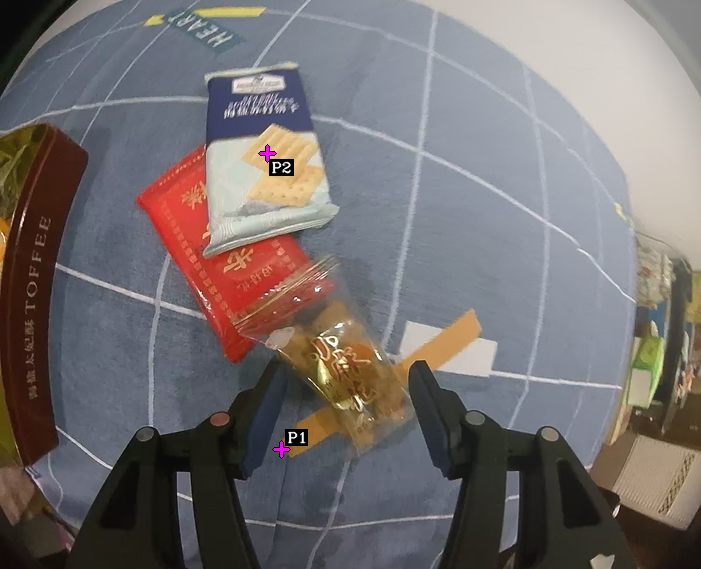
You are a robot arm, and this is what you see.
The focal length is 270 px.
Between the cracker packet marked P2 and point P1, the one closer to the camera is the cracker packet marked P2.
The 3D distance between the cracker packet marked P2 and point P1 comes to 15cm.
